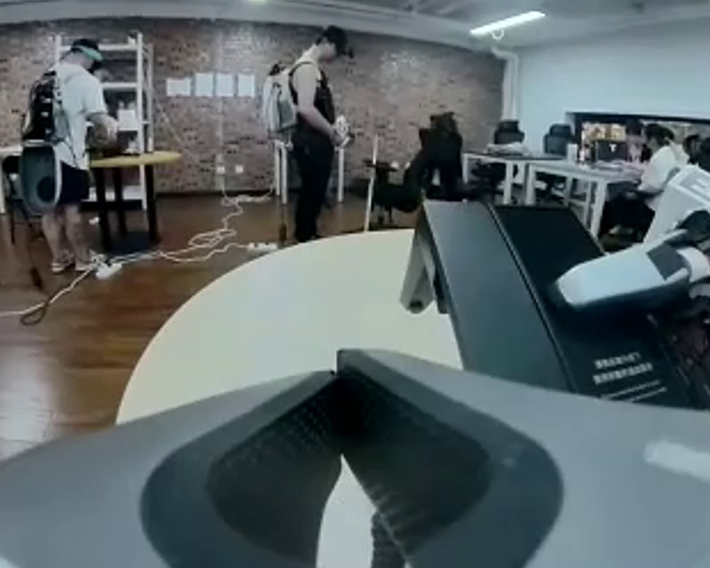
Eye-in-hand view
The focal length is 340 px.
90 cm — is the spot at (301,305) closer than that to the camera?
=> yes
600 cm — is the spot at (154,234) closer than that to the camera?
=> yes
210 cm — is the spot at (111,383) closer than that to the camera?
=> yes
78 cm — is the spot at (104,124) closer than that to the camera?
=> no
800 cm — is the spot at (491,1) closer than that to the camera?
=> yes
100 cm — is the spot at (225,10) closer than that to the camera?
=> no
